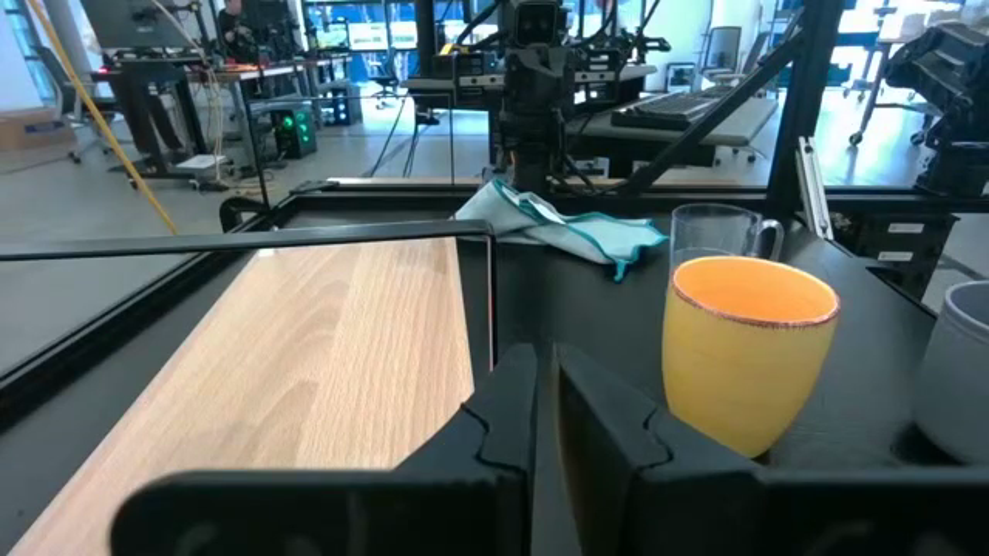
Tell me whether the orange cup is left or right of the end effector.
Right.
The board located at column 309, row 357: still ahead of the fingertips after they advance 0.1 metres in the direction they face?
Yes.
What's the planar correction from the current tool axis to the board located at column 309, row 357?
Left: 0.138 metres; down: 0.106 metres.
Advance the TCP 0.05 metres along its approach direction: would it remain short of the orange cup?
Yes.
